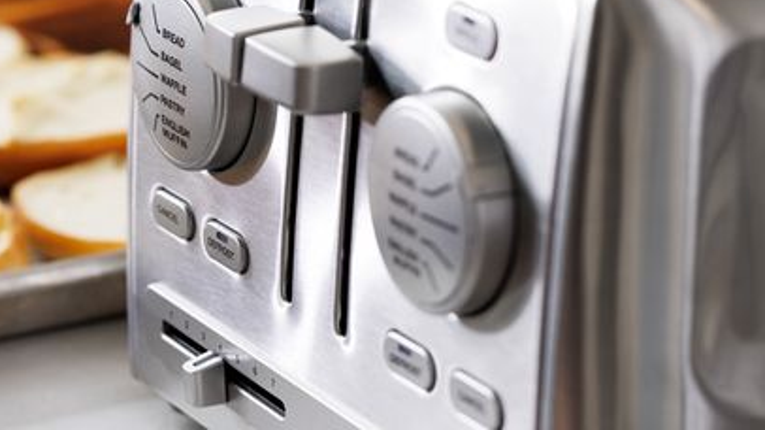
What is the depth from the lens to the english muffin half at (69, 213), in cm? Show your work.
Edge pixels: (10, 202), (127, 202)
Physical size parallel to the image plane ≈ 3.8 cm
Size in the image = 127 - 10 = 117 px
Focal length ≈ 3220 px
Depth = focal length * physical size / size in the image = 3220 * 3.8 / 117 = 104.6 cm
